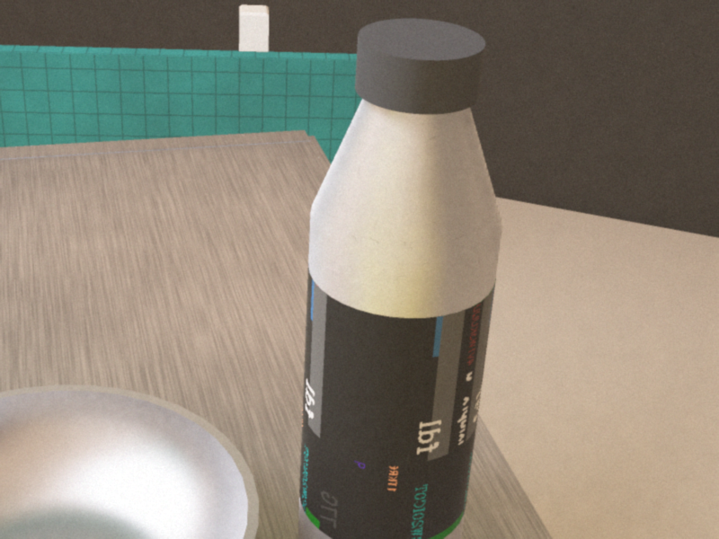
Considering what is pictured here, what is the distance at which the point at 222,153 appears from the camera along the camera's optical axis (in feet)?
1.899

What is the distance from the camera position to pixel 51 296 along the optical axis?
0.453 meters

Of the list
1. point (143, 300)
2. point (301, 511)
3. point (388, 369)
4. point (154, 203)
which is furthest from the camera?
point (154, 203)

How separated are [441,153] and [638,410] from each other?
2532mm

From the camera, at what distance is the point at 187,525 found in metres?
0.331

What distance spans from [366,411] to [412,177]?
0.212 feet

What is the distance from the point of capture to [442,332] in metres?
0.285

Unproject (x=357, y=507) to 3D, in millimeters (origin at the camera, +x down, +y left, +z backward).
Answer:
(64, 1, -312)

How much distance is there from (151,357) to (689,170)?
10.468 feet

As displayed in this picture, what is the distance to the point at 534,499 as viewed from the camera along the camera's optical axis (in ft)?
7.890

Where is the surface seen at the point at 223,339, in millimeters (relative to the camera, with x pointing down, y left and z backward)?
(26, 51, -433)

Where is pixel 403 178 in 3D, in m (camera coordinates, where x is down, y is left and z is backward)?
(-0.021, -0.010, -0.270)

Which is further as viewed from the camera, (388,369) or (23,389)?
(23,389)

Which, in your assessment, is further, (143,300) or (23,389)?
(143,300)

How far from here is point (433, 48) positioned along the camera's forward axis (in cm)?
26.5

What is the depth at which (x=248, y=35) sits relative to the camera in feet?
6.496

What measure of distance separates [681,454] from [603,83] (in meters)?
1.250

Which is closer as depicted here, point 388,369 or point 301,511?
point 388,369

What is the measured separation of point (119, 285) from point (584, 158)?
124.03 inches

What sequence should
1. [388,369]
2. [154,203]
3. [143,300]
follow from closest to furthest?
[388,369] < [143,300] < [154,203]

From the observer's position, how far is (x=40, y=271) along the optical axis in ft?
1.538

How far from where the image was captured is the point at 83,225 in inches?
19.89

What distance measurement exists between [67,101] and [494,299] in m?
2.071
